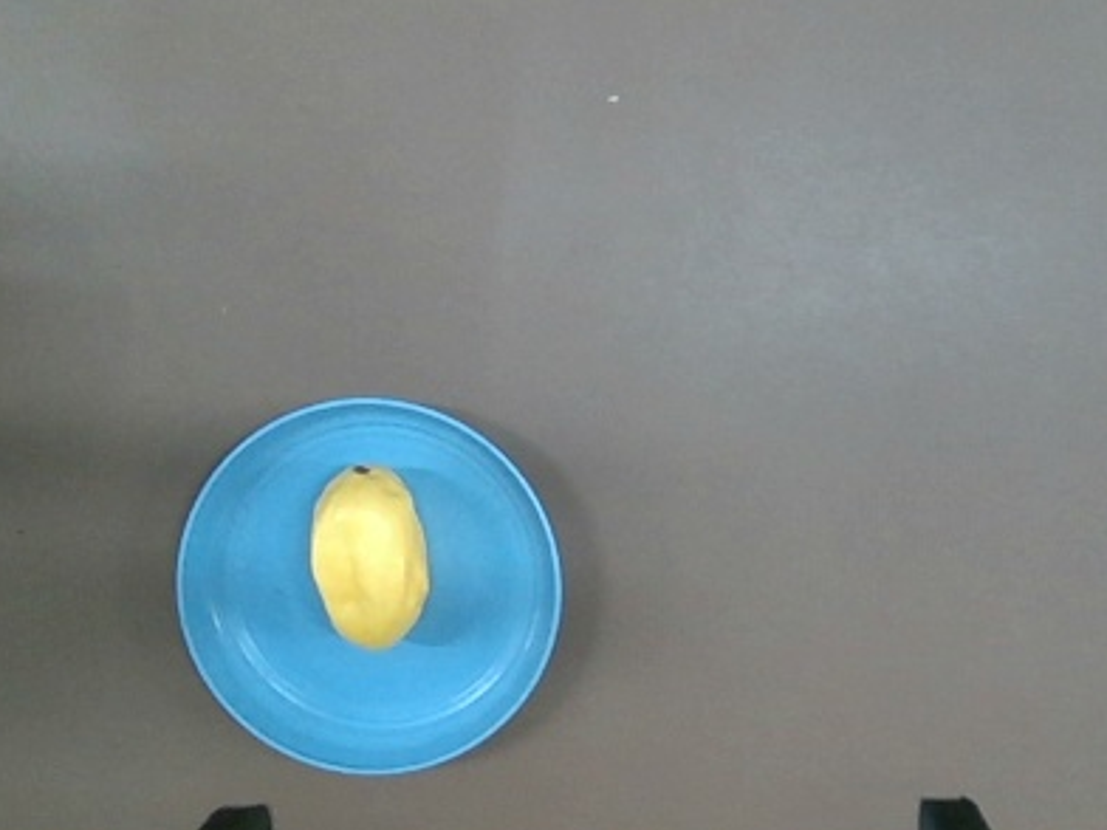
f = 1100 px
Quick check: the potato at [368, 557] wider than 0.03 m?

yes

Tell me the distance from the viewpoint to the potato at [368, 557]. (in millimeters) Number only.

521

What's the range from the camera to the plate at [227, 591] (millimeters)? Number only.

571

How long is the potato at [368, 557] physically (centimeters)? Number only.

9.0

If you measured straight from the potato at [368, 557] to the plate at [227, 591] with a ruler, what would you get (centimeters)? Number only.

10.5

